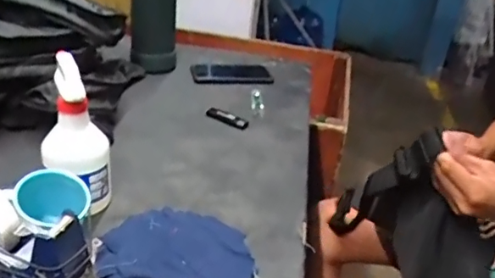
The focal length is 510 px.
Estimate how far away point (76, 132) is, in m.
0.59
